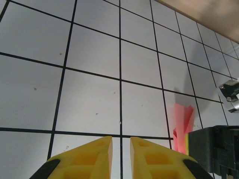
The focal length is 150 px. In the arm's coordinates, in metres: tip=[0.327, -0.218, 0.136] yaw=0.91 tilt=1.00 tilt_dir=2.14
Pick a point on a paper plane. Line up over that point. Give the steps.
Paper plane: at (183, 119)
Going straight down, the gripper lands at: (76, 153)
Gap right in the image ~ 0.208 m
Gap up in the image ~ 0.071 m
Image right, in the arm's axes = (cos(yaw), sin(yaw)) = (cos(0.91), sin(0.91)) = (0.614, 0.790)
Image up, in the arm's axes = (-sin(yaw), cos(yaw)) = (-0.790, 0.614)
Move = gap right * image right + gap up * image up = 0.208 * (0.614, 0.790) + 0.071 * (-0.790, 0.614) = (0.072, 0.208) m
New position = tip + move = (0.327, -0.218) + (0.072, 0.208) = (0.399, -0.010) m
Length of the move = sqrt(0.072**2 + 0.208**2) = 0.220 m
Lined up to begin with (within 0.02 m)? 0.220 >= 0.02, so no
